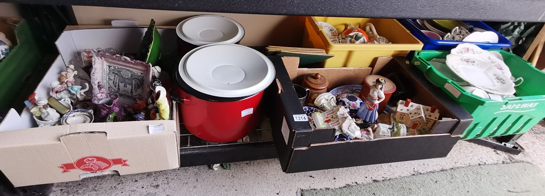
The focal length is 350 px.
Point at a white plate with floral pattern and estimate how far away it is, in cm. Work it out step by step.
Location: (480, 74)
Edges: (446, 58), (514, 90)
Size in the image = sqrt((514 - 446)^2 + (90 - 58)^2) = 75 px
Physical size ≈ 24.9 cm
Depth = focal length * physical size / size in the image = 350 * 24.9 / 75 = 116.2 cm
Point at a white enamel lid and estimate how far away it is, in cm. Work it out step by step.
Location: (226, 70)
Edges: (178, 67), (274, 73)
Size in the image = sqrt((274 - 178)^2 + (73 - 67)^2) = 96 px
Physical size ≈ 26.3 cm
Depth = focal length * physical size / size in the image = 350 * 26.3 / 96 = 95.9 cm
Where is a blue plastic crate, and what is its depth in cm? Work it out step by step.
Location: (453, 44)
Edges: (396, 19), (510, 42)
Size in the image = sqrt((510 - 396)^2 + (42 - 19)^2) = 116 px
Physical size ≈ 40.1 cm
Depth = focal length * physical size / size in the image = 350 * 40.1 / 116 = 121.0 cm
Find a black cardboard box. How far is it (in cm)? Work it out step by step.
Location: (369, 152)
Edges: (271, 124), (470, 122)
Size in the image = sqrt((470 - 271)^2 + (124 - 122)^2) = 199 px
Physical size ≈ 56.1 cm
Depth = focal length * physical size / size in the image = 350 * 56.1 / 199 = 98.7 cm
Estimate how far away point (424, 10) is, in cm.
80.8
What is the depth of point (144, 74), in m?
1.02
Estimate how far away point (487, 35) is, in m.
1.26
